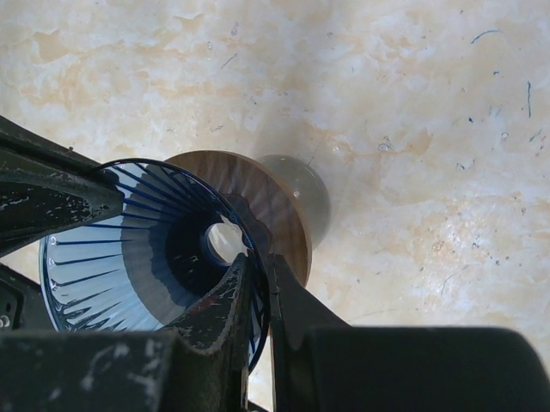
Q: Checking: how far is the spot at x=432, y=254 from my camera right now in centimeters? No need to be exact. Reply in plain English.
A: In this image, the depth of the spot at x=432, y=254 is roughly 29 cm.
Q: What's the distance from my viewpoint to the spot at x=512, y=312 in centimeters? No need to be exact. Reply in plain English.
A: The distance from the camera to the spot at x=512, y=312 comes out to 28 cm.
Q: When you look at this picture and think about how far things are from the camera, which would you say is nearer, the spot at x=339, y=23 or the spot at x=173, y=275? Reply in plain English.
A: Of the spot at x=339, y=23 and the spot at x=173, y=275, the one in front from the camera's view is the spot at x=173, y=275.
